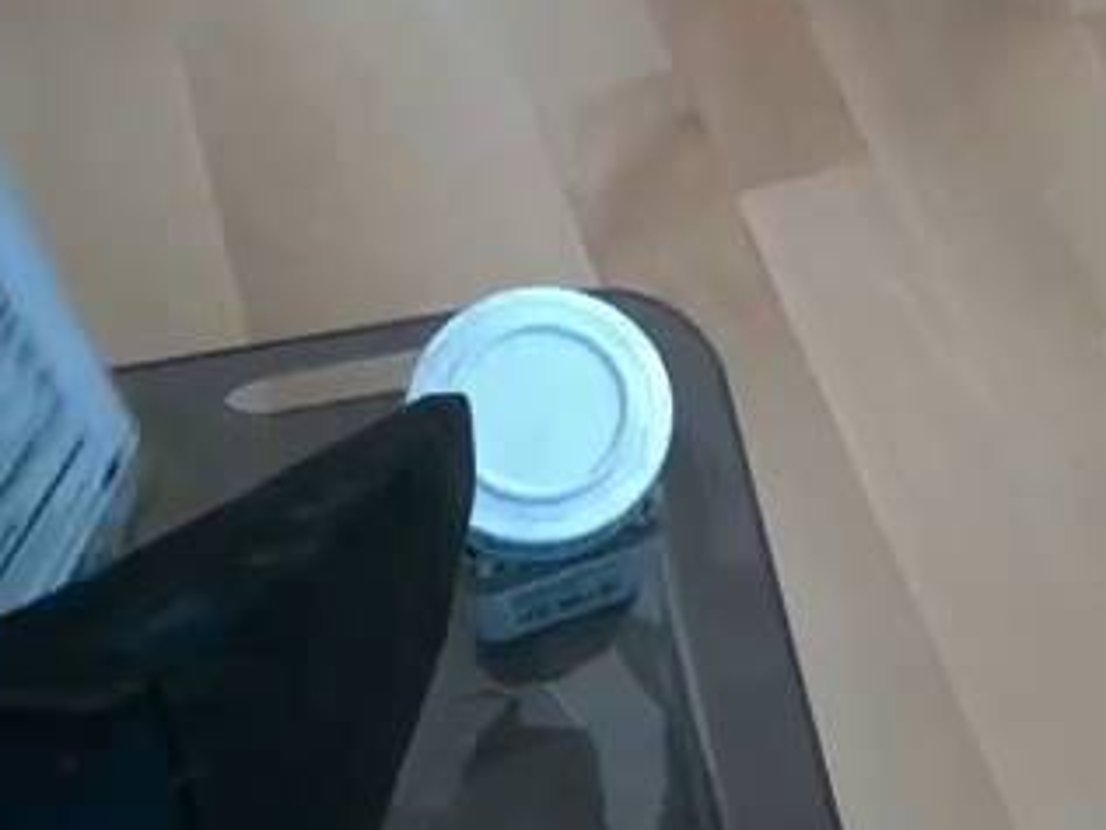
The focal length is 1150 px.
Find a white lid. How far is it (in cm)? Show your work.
Location: (554, 365)
Edge pixels: (498, 296), (605, 528)
Size in the image = sqrt((605 - 498)^2 + (528 - 296)^2) = 255 px
Actual size: about 4.4 cm
Depth = focal length * actual size / size in the image = 1150 * 4.4 / 255 = 19.8 cm
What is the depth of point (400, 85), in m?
0.345
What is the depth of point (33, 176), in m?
0.315
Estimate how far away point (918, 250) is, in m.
0.346
